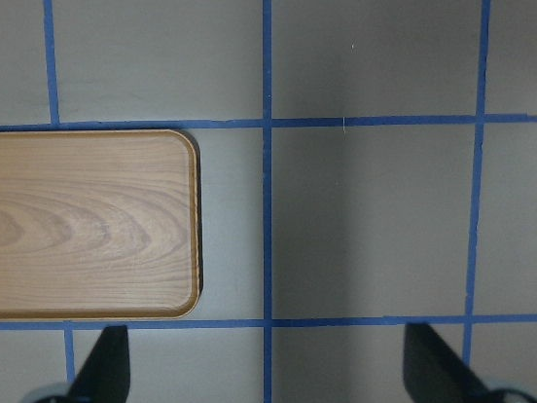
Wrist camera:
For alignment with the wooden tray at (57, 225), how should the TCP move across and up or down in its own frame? 21.3 cm to the left, 4.3 cm down
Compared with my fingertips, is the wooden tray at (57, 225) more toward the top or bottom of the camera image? top
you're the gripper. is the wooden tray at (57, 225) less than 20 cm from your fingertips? no
